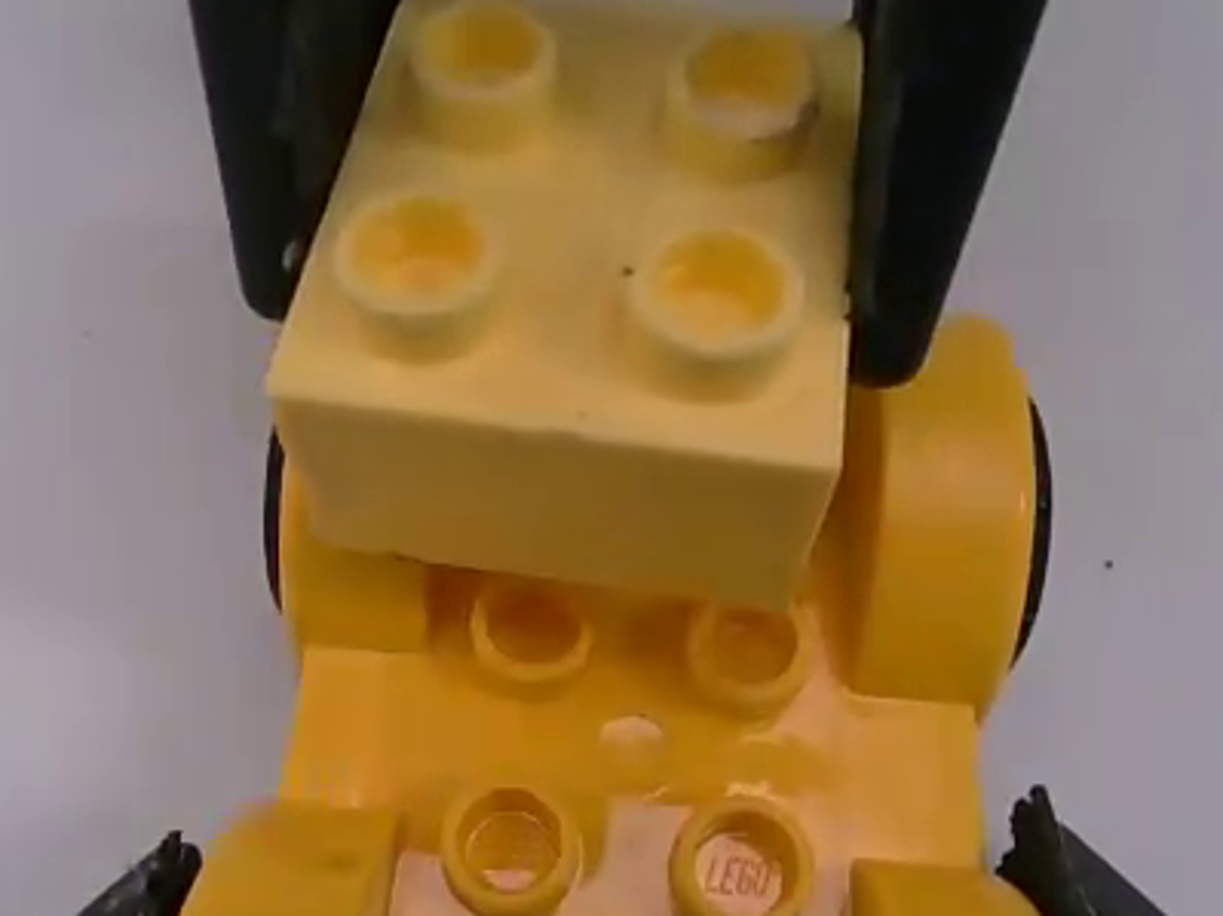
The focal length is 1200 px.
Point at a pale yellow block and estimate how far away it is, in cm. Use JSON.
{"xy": [562, 356], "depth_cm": 6.9}
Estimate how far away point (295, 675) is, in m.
0.113
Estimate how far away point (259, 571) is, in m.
0.118
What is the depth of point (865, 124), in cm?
6.8
